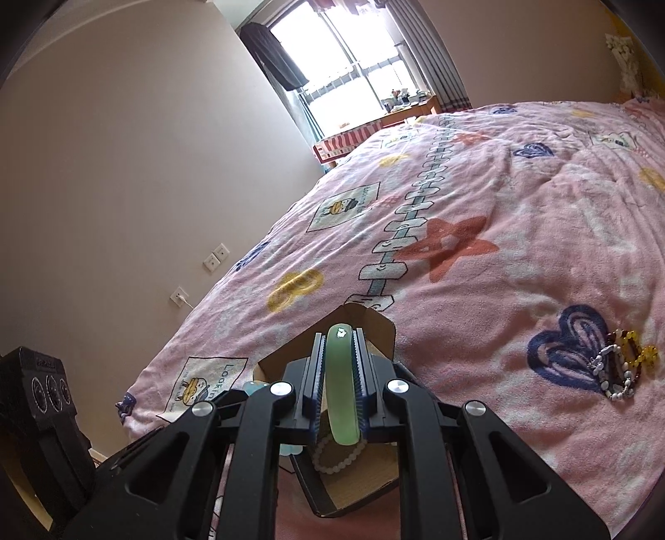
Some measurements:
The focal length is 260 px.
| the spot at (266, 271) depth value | 60.0 cm |
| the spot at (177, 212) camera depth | 126.1 cm |
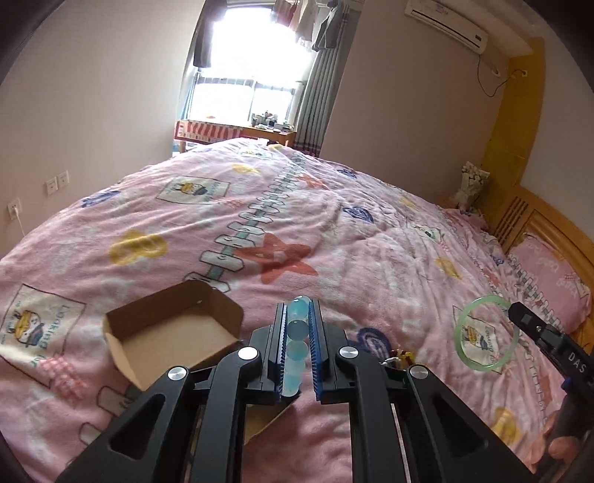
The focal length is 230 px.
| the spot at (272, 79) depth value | 206.3 cm |
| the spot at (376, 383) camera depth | 6.1 cm |
